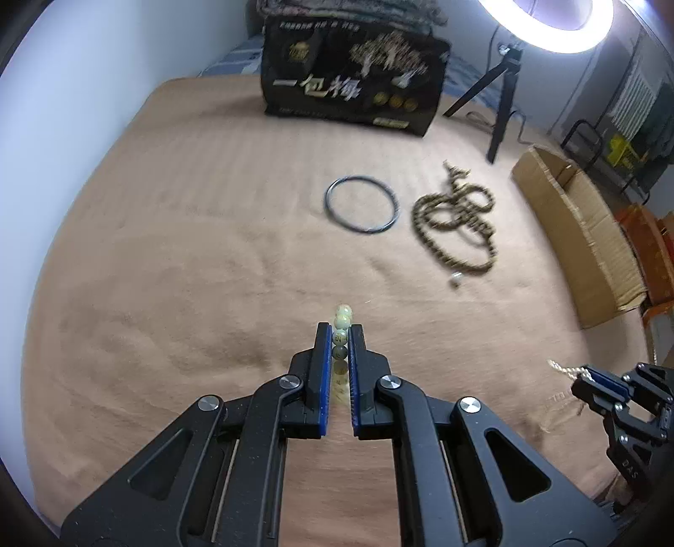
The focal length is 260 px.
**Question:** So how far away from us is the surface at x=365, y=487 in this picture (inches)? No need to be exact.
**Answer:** It's about 5 in away.

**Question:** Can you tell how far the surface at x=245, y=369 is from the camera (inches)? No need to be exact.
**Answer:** Around 6 in.

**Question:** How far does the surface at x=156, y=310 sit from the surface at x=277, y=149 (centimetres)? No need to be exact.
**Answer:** Estimated: 21 cm.

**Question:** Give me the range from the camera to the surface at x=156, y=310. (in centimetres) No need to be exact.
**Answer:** Looks like 17 cm.

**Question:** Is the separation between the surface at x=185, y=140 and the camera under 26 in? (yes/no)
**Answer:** Yes.

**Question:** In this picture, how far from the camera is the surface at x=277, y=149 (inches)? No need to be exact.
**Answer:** 11 in from the camera.

